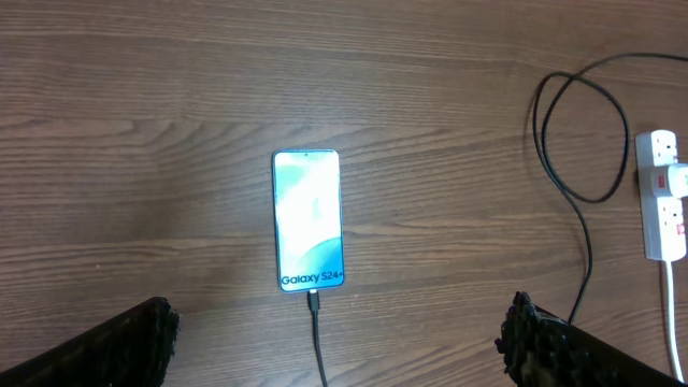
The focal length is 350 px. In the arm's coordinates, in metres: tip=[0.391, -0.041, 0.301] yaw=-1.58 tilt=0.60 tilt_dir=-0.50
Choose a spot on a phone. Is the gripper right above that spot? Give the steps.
Phone: at (304, 168)
Where the gripper would land: (259, 240)
Gap right in the image ≈ 0.048 m
Gap up in the image ≈ 0.082 m
Image right, in the arm's axes = (cos(yaw), sin(yaw)) = (cos(-1.58), sin(-1.58)) = (-0.009, -1.000)
Image up, in the arm's axes = (-sin(yaw), cos(yaw)) = (1.000, -0.009)
Move = gap right · image right + gap up · image up = 0.048 · (-0.009, -1.000) + 0.082 · (1.000, -0.009) = (0.082, -0.049) m
New position = tip + move = (0.391, -0.041) + (0.082, -0.049) = (0.473, -0.090) m
Length of the move = √(0.082² + (-0.049)²) = 0.096 m
Lined up (within 0.02 m)? 0.096 ≥ 0.02, so no
